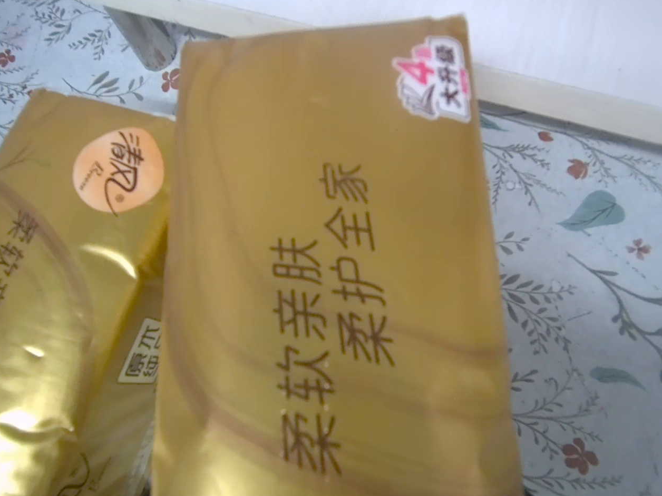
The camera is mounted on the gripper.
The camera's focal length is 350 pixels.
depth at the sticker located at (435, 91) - 8.4 cm
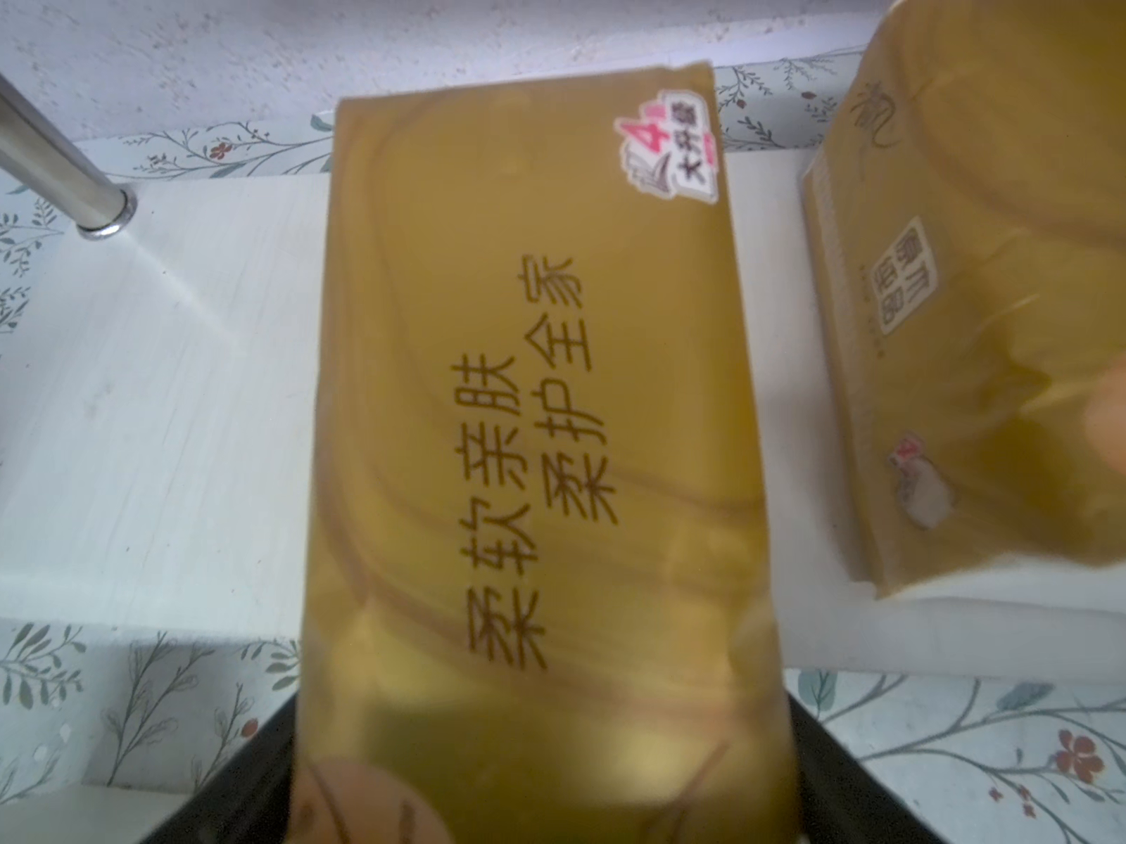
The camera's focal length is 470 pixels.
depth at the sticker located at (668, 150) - 8.6 cm
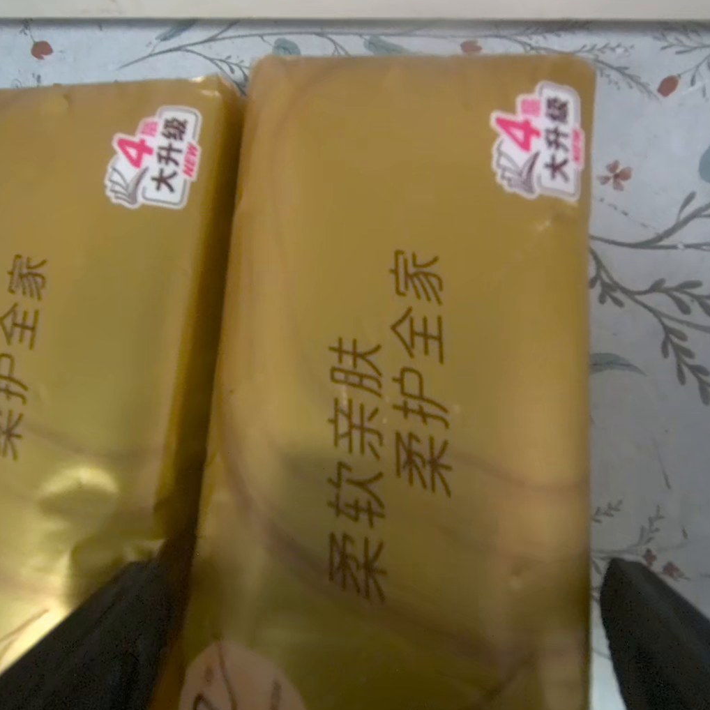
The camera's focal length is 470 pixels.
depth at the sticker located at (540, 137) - 9.7 cm
